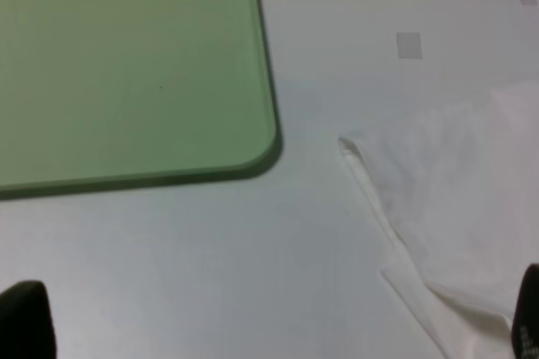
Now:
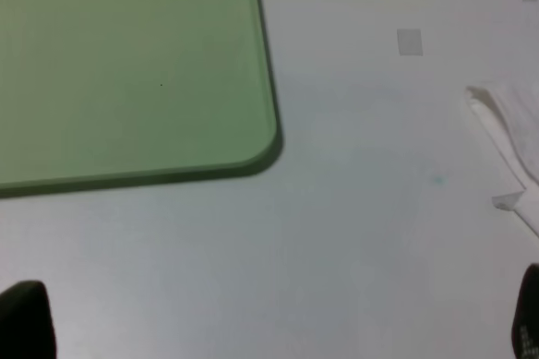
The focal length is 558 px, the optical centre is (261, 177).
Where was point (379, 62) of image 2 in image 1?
[379, 65]
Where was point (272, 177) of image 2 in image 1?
[272, 179]
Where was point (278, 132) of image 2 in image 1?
[277, 134]
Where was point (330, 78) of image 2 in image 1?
[330, 81]
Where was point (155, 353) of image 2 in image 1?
[154, 355]
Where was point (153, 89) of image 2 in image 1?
[153, 92]
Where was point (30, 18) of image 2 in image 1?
[31, 20]
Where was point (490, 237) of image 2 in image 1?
[489, 240]
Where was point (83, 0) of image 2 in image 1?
[84, 2]
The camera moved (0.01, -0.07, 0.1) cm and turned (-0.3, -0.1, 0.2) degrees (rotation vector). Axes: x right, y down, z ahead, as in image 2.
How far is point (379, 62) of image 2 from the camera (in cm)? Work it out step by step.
In image 1: (379, 65)
Lens distortion: small
With the camera's turn undone = (379, 65) rotated by (0.3, 0.1, -0.2) degrees = (380, 62)
Shift in x = 380 − 379 = 1 px, too small to triangulate
Depth by eye ≈ 48.1 cm
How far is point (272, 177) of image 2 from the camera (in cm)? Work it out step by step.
In image 1: (272, 179)
Lens distortion: small
With the camera's turn undone = (272, 179) rotated by (0.3, 0.1, -0.2) degrees = (273, 176)
Shift in x = 273 − 272 = 1 px, too small to triangulate
Depth by eye ≈ 43.2 cm
